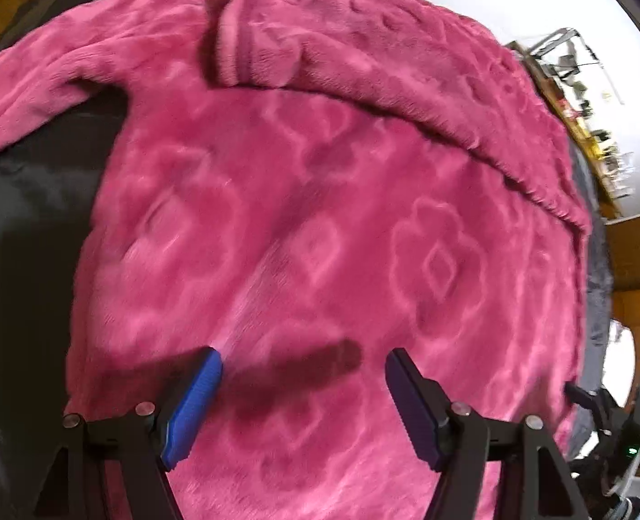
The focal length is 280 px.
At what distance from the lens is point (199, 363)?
0.298 ft

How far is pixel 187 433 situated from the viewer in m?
0.068

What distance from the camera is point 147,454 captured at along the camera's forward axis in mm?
46

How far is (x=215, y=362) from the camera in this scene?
10.1cm

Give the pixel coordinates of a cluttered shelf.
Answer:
[585, 137]

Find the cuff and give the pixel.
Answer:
[235,42]

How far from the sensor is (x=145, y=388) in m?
0.086

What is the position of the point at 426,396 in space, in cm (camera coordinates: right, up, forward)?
(3.5, -4.3, 7.8)

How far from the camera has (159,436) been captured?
0.055m

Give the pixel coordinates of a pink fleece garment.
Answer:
(308, 241)

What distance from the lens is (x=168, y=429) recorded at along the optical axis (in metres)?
0.058

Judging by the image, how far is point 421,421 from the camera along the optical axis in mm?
73

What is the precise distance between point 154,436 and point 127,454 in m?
0.012

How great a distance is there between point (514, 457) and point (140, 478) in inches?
4.00

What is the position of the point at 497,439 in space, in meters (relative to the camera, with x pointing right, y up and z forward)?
(0.053, -0.051, 0.057)
